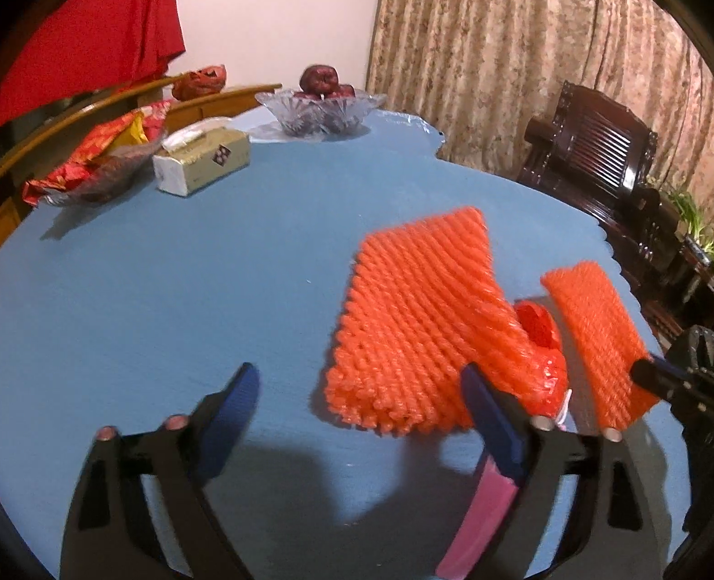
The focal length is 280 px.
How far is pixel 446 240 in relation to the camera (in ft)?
0.54

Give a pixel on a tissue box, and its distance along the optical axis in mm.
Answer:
(203,158), 278 mm

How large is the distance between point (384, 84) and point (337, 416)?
2.50 m

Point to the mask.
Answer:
(481, 508)

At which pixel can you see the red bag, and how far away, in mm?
(540, 349), 119 mm

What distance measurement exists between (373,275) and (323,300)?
0.127 feet

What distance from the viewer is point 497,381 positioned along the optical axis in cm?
11.0

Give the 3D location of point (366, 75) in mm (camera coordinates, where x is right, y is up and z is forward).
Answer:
(71, 1852, 1897)

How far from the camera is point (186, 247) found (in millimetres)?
219

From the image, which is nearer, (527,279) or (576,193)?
(527,279)

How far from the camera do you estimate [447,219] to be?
0.575 feet

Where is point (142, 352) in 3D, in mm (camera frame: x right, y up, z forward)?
(-141, -40, 141)

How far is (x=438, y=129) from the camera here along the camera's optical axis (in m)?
1.86

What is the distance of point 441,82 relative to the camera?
1.60 m

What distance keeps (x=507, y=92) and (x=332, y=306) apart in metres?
2.12

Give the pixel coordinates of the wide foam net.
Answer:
(417, 331)

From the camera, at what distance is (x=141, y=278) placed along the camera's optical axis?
0.19 metres

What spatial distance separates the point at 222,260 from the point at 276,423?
0.14 metres

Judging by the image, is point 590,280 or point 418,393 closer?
point 418,393

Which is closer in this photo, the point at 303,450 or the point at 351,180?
the point at 303,450

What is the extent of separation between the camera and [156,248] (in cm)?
21.6
